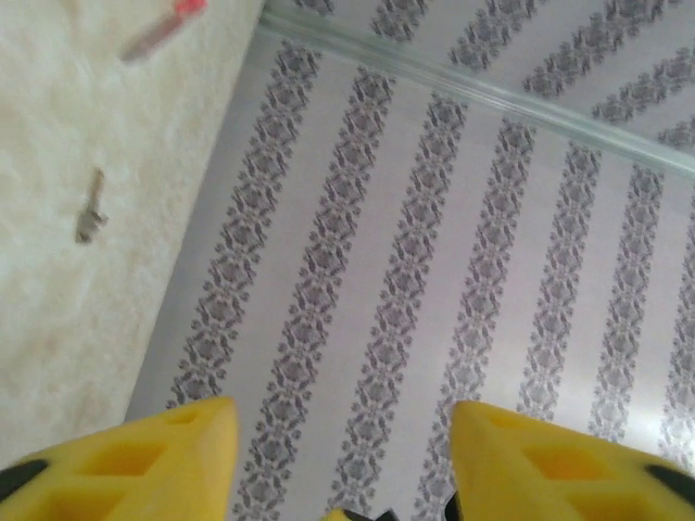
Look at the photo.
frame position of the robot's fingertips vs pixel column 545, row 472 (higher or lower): higher
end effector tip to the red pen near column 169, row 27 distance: 13.7 inches
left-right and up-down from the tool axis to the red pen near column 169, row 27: 5.3 inches to the left; 3.7 inches up
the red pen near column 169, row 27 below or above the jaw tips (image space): above
